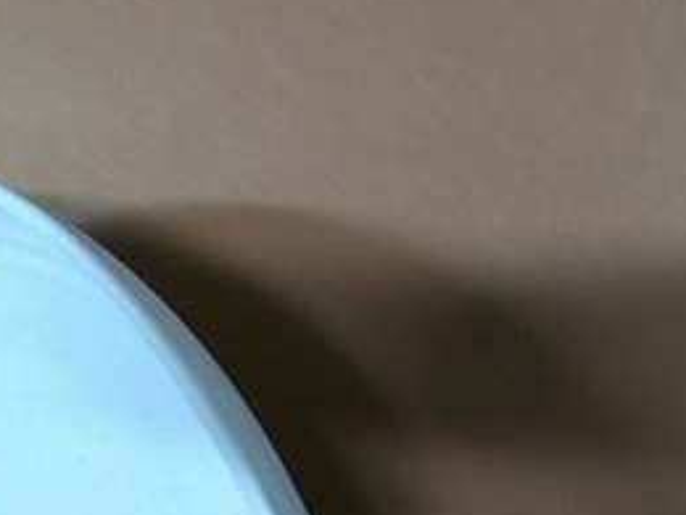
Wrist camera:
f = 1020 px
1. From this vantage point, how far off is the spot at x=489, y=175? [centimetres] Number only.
17.7
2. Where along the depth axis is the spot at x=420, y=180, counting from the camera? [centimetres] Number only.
18.3
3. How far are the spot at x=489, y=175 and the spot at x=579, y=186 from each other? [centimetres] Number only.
1.6
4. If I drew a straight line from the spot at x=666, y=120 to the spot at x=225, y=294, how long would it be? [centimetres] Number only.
8.9
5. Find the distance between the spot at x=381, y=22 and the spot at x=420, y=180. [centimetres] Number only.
2.9
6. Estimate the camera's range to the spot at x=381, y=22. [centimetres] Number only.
18.7
